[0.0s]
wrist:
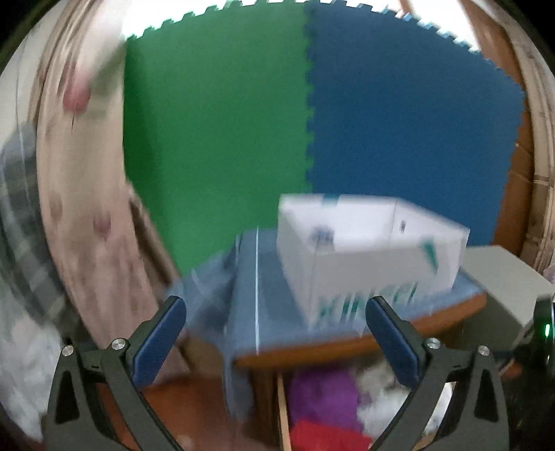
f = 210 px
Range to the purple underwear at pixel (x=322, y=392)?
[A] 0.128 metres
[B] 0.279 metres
B
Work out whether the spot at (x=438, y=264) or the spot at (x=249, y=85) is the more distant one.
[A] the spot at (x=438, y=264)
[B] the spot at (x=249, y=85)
B
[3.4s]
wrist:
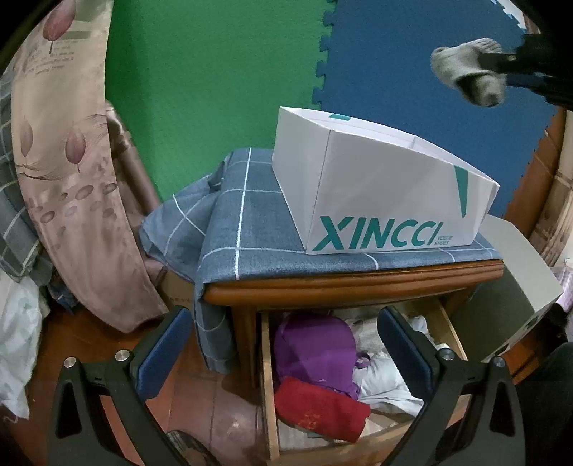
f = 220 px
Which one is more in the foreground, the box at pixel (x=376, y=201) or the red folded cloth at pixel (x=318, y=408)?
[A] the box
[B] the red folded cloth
A
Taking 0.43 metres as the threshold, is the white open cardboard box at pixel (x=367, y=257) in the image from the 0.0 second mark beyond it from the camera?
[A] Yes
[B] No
B
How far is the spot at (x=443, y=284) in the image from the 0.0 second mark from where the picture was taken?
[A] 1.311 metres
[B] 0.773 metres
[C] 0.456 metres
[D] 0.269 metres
D
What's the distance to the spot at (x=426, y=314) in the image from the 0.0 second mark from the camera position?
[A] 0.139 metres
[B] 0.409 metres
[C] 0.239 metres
C
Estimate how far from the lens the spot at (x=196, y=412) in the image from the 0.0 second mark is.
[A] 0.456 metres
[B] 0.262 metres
A
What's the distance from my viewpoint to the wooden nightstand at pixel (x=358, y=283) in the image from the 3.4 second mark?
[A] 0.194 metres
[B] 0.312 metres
A
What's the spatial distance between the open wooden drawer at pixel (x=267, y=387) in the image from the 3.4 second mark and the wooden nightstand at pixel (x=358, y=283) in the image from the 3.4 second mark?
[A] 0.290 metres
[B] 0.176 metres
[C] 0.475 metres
B
